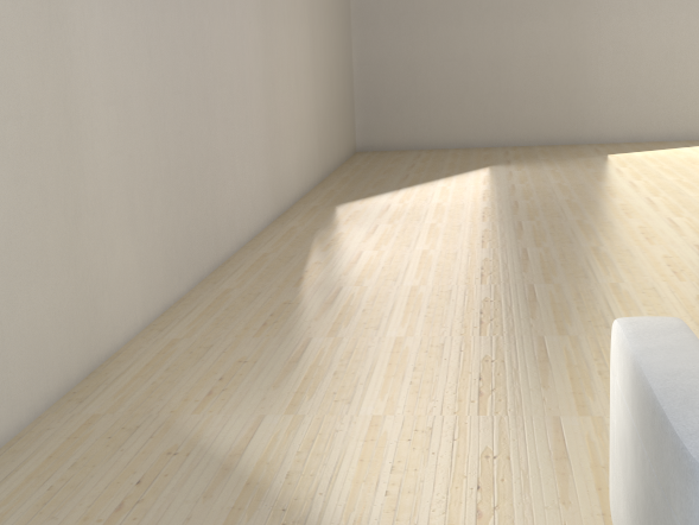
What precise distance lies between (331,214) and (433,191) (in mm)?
1206

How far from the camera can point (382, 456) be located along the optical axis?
9.52 feet

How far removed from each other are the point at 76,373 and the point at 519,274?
7.59 feet

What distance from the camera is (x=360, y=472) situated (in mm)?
2800

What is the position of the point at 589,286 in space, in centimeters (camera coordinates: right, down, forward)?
(109, 11, 480)

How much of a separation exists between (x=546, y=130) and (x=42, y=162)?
863cm

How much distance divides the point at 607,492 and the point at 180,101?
10.1ft

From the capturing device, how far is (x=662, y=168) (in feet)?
29.5

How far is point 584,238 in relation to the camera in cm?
599

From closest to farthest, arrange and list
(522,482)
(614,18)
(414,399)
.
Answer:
(522,482)
(414,399)
(614,18)

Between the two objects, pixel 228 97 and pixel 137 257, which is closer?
pixel 137 257

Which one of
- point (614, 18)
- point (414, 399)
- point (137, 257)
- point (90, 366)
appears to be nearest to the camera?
point (414, 399)

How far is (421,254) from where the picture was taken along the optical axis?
5.71m

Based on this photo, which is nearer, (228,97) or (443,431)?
(443,431)

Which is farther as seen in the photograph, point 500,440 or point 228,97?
point 228,97

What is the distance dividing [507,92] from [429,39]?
1.01 metres

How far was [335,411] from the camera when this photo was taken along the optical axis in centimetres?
328

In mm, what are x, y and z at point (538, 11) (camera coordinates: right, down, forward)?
(1984, -2642, 11154)

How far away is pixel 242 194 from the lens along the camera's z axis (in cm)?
622

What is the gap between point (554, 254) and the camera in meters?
5.56

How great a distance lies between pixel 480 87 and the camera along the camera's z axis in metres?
11.4

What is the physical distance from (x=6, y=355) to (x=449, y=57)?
8849mm

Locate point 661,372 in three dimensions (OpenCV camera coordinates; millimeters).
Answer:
(498, 176, 1692)
